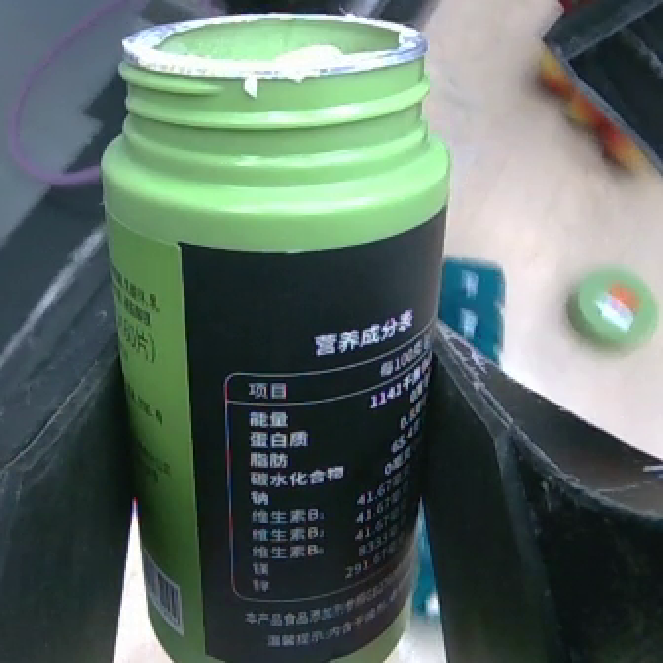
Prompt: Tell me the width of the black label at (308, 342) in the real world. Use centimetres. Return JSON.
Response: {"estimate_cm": 3.5}

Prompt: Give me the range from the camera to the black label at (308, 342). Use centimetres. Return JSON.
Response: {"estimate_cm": 9.8}

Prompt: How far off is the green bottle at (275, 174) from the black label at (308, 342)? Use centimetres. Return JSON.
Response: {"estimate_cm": 2.2}

